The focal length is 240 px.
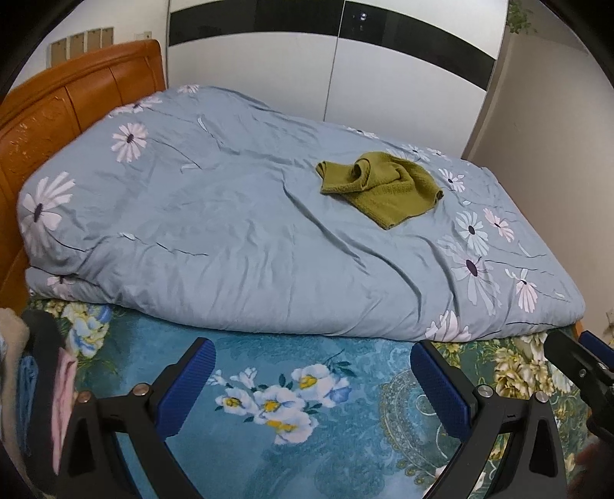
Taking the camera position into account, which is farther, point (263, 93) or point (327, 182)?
point (263, 93)

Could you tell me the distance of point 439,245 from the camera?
55.4 centimetres

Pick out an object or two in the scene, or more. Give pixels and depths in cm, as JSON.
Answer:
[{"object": "teal floral sheet", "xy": [269, 441], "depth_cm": 30.6}]

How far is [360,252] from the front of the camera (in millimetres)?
520

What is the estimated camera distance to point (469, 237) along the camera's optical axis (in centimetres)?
62.4

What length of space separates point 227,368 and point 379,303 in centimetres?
31.1

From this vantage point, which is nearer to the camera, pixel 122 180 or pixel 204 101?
pixel 122 180

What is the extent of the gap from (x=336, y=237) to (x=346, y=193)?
0.21 m

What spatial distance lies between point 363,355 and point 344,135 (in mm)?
1023

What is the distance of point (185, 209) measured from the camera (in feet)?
1.91

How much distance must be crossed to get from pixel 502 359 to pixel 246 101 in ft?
4.90

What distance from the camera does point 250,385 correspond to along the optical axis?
36.5cm

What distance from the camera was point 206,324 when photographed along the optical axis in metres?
0.40

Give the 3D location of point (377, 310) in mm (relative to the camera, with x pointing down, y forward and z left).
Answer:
(83, 431, -128)

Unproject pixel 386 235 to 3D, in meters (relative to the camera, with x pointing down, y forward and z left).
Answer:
(-0.079, 0.568, -0.193)

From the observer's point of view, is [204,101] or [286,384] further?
[204,101]

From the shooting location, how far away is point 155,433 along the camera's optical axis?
4.6 centimetres

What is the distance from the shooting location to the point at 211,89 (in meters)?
0.86
